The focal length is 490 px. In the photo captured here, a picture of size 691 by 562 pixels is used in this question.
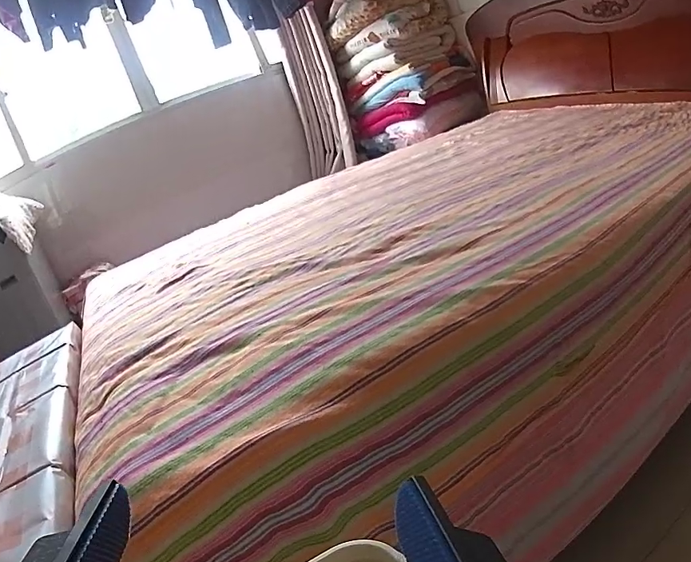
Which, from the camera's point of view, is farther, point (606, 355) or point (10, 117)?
point (10, 117)

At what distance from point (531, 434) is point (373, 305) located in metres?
0.209

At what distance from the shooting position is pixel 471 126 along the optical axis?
1948 millimetres

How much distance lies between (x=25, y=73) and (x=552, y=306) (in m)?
2.854

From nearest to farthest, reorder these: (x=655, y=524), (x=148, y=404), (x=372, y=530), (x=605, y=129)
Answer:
(x=372, y=530), (x=148, y=404), (x=655, y=524), (x=605, y=129)

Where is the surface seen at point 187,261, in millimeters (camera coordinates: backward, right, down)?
(-1071, -353, -49)

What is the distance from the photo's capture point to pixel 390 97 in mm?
2485

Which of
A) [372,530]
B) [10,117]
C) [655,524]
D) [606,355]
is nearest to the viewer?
[372,530]

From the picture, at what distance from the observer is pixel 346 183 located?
4.652 feet

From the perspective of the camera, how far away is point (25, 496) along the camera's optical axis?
0.364 m

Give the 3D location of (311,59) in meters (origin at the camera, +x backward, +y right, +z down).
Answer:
(-2.694, -0.149, -1.312)

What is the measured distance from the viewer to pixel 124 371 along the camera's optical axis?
56.8 cm

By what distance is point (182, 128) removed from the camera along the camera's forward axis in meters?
2.638

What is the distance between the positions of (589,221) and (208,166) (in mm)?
2473

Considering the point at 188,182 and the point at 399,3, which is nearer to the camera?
the point at 399,3

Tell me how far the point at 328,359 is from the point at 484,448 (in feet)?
0.553

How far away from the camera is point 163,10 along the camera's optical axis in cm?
238.2

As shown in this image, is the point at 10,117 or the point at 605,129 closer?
the point at 605,129

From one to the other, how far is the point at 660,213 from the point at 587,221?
12.9 cm

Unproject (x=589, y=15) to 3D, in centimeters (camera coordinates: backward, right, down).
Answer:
(-163.6, 104.2, -112.7)

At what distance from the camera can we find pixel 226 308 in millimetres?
665

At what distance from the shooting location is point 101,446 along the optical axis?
0.415m

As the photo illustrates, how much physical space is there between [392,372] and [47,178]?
2.595m
